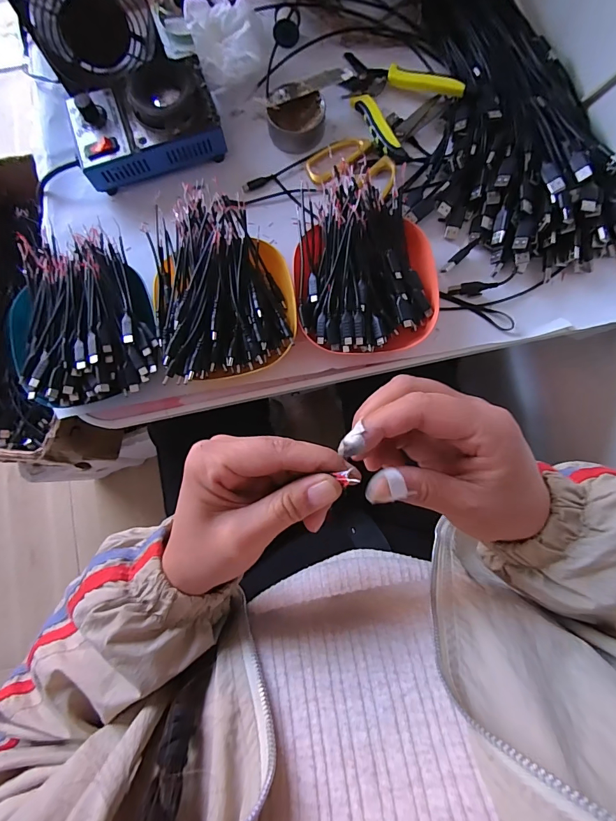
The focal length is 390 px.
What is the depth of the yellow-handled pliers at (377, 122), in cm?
43.7
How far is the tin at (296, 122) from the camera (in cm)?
42.7
